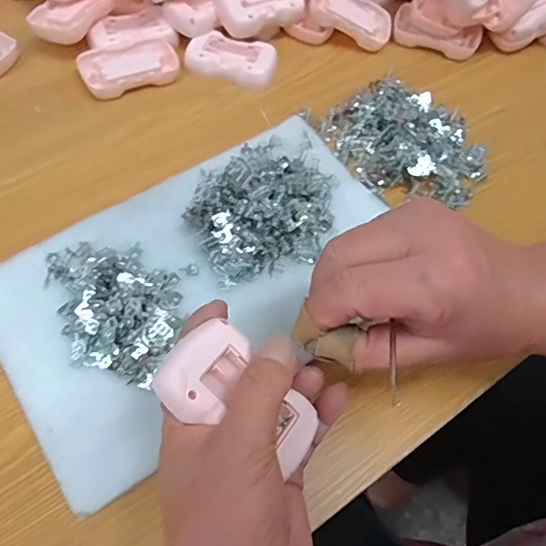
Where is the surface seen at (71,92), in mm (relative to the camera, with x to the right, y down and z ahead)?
(-189, -168, 453)

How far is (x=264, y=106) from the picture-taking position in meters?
0.469

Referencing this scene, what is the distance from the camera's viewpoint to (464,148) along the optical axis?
0.456m

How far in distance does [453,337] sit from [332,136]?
0.282 metres

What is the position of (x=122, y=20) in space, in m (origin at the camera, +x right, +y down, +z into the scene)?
(-0.153, -0.256, 0.497)

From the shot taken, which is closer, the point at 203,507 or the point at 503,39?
the point at 203,507

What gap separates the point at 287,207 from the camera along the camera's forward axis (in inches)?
14.68

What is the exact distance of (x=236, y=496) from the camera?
197mm

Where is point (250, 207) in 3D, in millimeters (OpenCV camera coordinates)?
(-17, -48, 360)

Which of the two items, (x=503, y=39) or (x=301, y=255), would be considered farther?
(x=503, y=39)

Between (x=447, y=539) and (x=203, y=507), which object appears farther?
(x=447, y=539)

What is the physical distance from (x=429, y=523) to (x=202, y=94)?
3.123 ft

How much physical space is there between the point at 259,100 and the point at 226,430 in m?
0.348

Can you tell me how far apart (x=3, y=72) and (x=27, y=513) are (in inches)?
15.52

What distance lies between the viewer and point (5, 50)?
46.3 cm

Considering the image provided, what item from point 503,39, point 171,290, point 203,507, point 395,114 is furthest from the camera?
point 503,39

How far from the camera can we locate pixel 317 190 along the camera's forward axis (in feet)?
1.316

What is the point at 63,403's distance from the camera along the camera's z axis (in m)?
0.297

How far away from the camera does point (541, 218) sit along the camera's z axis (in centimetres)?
48.8

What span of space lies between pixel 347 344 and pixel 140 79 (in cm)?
34.9

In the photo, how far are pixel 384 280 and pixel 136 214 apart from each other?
23.1 cm

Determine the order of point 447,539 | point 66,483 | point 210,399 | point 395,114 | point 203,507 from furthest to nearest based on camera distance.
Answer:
point 447,539
point 395,114
point 66,483
point 210,399
point 203,507

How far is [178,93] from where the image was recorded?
46.5cm
